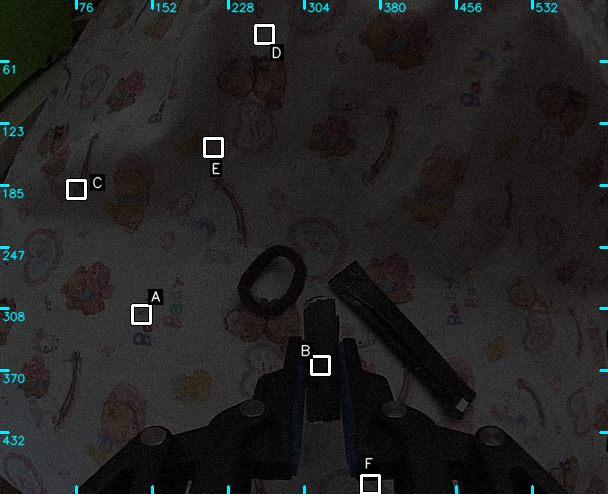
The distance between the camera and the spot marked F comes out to 4 in.
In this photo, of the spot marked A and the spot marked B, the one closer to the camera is the spot marked B.
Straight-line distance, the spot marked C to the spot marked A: 3 in.
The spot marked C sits 6 in from the camera.
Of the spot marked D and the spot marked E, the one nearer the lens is the spot marked D.
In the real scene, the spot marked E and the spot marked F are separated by 7 in, point to point.
